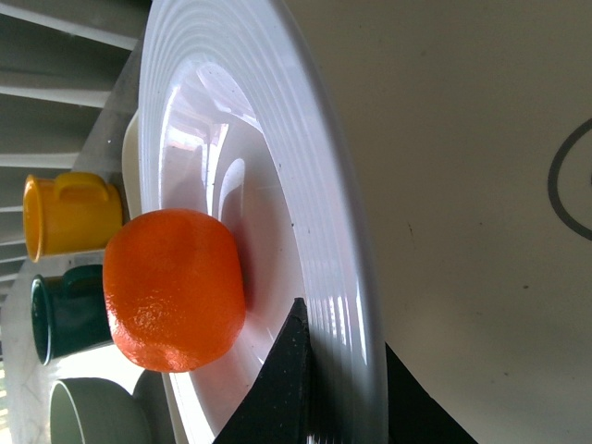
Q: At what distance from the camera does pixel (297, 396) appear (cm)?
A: around 6.5 centimetres
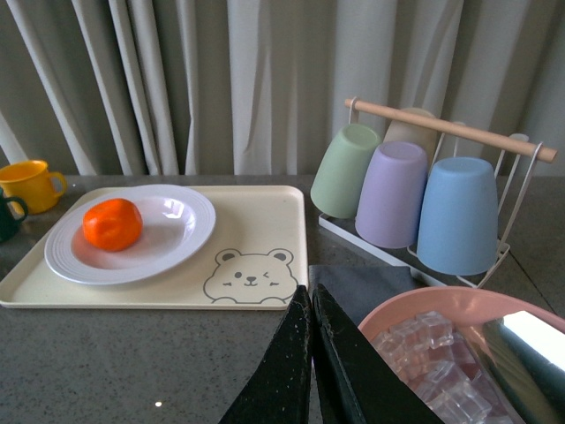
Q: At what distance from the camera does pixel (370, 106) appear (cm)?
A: around 46.6 centimetres
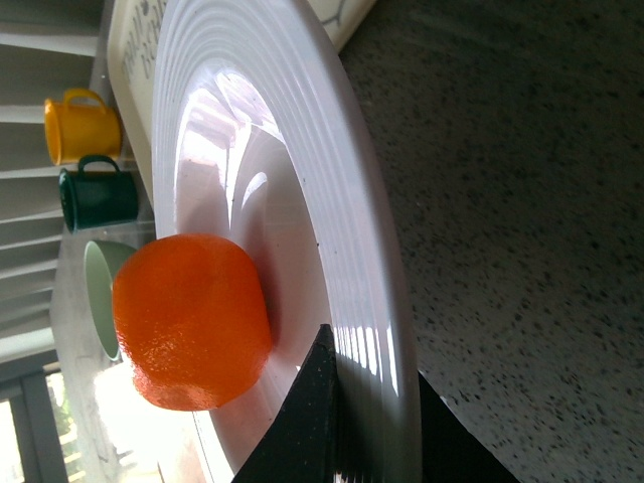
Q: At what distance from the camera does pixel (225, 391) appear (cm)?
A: around 14.6 centimetres
